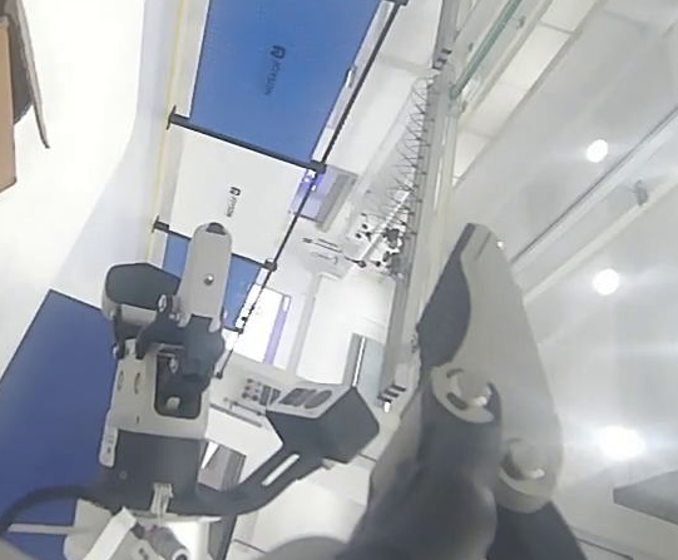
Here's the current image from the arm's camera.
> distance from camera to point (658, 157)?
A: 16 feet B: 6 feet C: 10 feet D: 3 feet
A
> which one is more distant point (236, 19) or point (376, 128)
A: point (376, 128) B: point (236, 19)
A
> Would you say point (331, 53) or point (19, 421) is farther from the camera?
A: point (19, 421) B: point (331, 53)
B
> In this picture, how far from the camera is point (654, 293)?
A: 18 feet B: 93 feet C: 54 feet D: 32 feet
A
